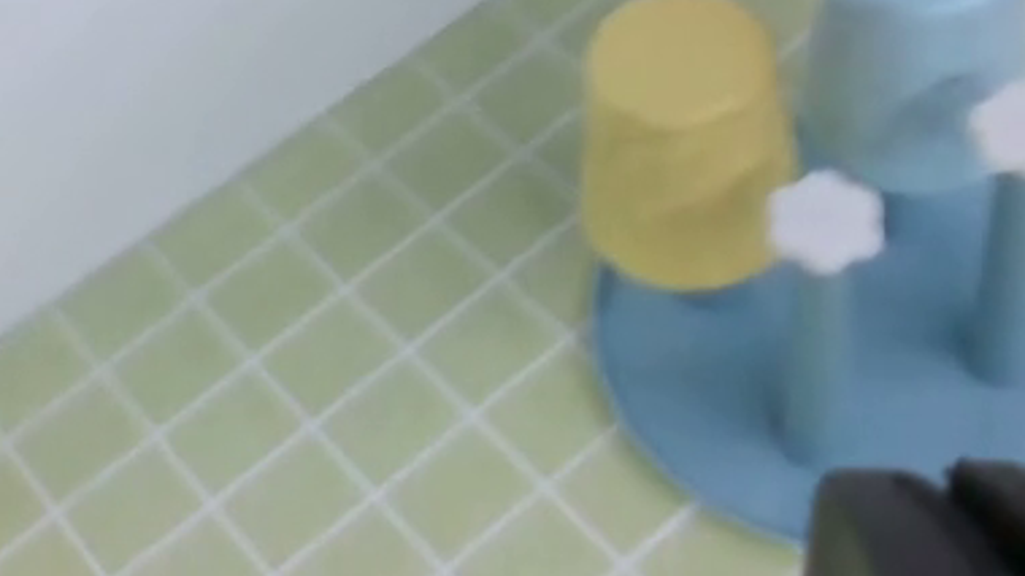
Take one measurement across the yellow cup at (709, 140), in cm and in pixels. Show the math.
Physical size ≈ 6.4 cm
Edges: (586, 138), (794, 142)
Apparent size = √((794 - 586)² + (142 - 138)²) = 208 px
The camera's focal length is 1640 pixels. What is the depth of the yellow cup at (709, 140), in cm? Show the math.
Distance from the camera = focal length × physical size / apparent size = 1640 × 6.4 / 208 = 50.5 cm
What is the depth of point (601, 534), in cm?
54.4
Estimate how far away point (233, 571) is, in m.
0.565
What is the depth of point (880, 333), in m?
0.558
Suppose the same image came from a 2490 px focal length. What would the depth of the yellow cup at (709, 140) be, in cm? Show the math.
Distance from the camera = focal length × physical size / apparent size = 2490 × 6.4 / 208 = 76.6 cm
